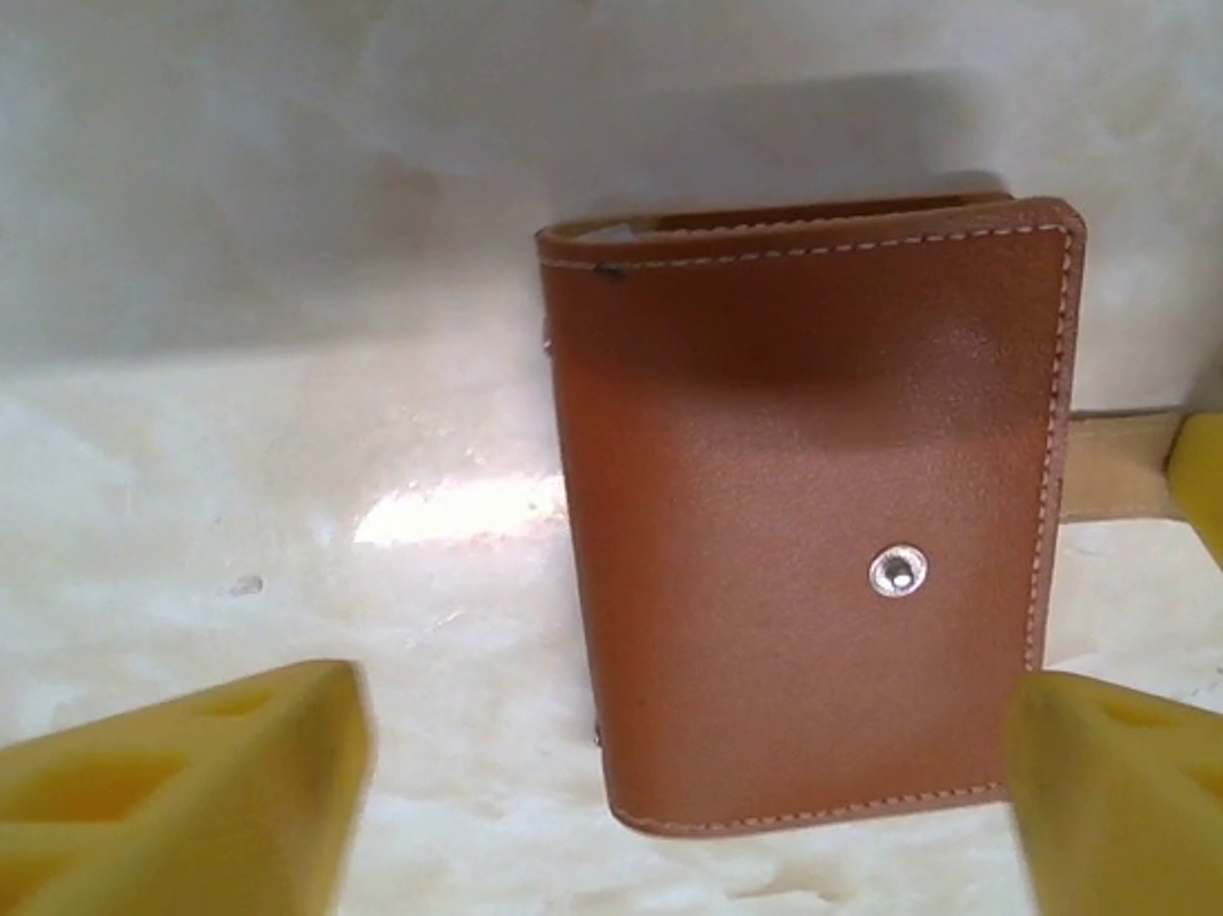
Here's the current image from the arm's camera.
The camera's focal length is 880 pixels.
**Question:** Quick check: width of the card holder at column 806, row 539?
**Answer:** I'd estimate 7.5 cm.

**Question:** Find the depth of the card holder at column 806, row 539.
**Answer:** Looks like 13.1 cm.

